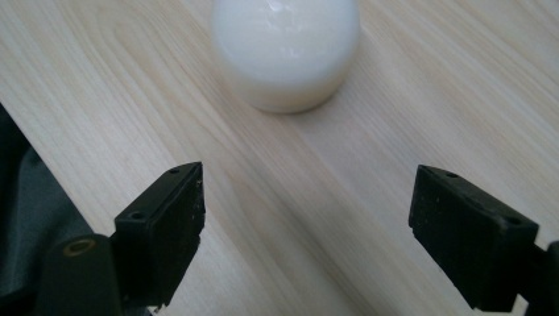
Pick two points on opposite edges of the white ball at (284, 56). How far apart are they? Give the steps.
Real span: about 5.7 cm
Opposite edges: (216, 56), (353, 56)
Span in pixels = 353 - 216 = 137 px
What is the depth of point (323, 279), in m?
0.13
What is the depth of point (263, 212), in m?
0.14
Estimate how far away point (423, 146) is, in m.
0.14
